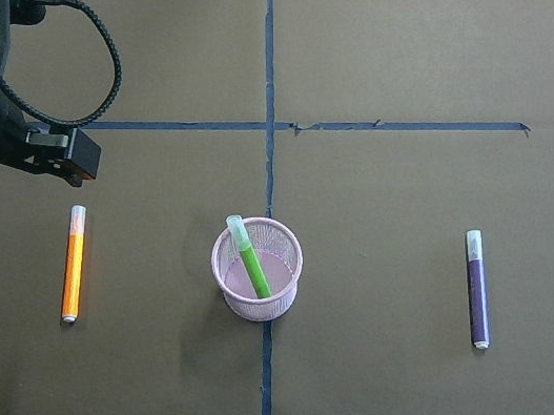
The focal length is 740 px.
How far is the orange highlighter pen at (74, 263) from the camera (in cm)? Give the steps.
Edge pixels: (68, 322), (80, 204)
Actual size ≈ 13.7 cm
Size in pixels = √((80 − 68)² + (322 − 204)²) = 119 px
Depth = focal length × actual size ÷ size in pixels = 740 × 13.7 ÷ 119 = 85.2 cm
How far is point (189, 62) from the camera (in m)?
0.929
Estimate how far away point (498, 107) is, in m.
0.905
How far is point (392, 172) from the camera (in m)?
0.877
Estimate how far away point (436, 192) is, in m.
0.866
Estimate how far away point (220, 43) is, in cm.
93.8
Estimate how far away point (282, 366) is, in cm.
79.5
